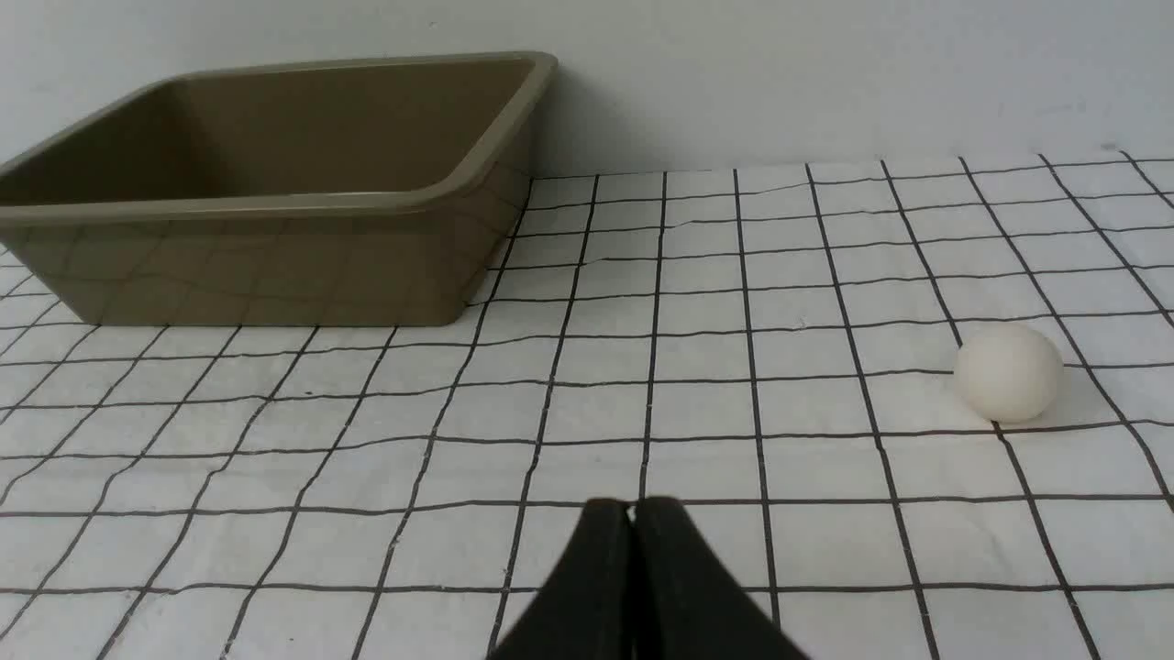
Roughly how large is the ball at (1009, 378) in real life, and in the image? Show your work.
Real span ≈ 4.2 cm
Edge pixels: (1009, 322), (1009, 423)
Span in pixels = 423 − 322 = 101 px
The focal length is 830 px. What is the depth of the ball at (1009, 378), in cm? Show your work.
Distance = focal length × real span ÷ span in pixels = 830 × 4.2 ÷ 101 = 34.5 cm
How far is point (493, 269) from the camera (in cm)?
50.9
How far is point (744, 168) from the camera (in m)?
0.589
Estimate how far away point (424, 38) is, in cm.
57.1
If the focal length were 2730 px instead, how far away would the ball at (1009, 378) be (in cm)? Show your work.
Distance = focal length × real span ÷ span in pixels = 2730 × 4.2 ÷ 101 = 113.5 cm
